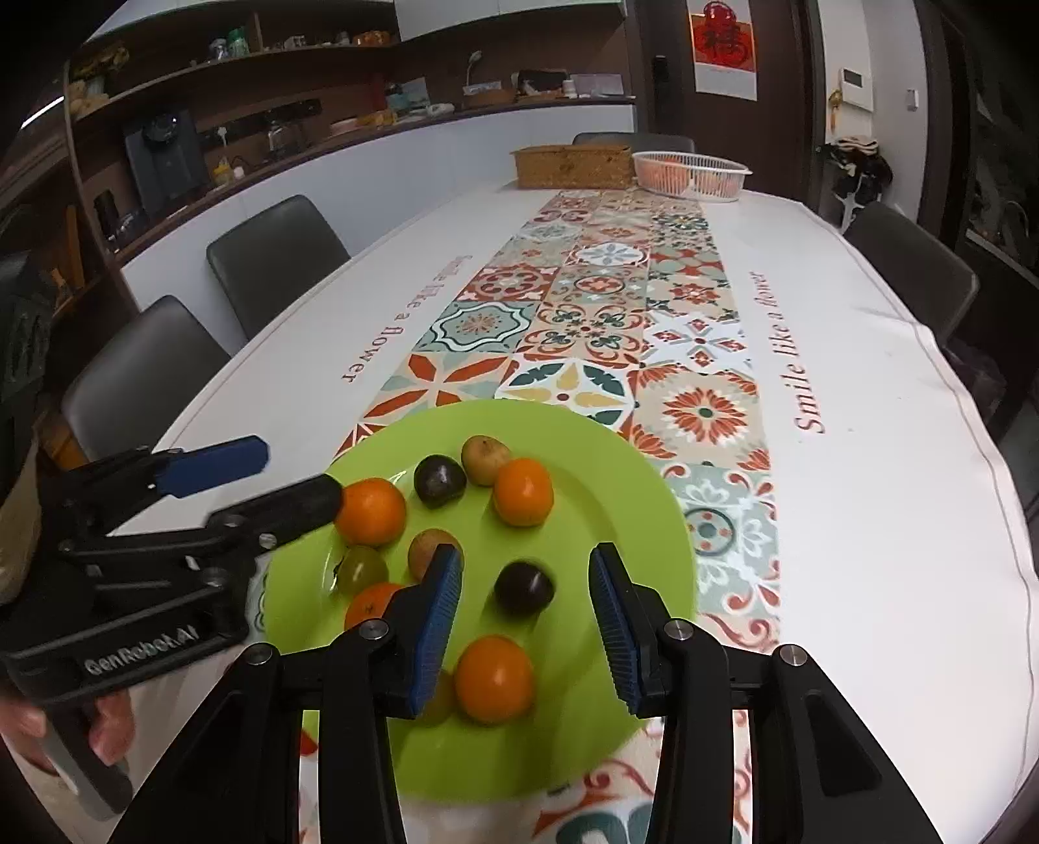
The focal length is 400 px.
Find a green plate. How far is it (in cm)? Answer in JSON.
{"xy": [611, 496], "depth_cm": 19.8}
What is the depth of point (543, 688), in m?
0.146
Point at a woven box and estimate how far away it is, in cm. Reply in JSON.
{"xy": [586, 165], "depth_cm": 69.6}
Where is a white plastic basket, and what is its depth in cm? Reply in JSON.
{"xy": [676, 174], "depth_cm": 61.0}
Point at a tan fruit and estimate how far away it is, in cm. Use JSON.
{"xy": [485, 455], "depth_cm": 21.2}
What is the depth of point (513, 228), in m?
0.559
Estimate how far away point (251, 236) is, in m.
0.730
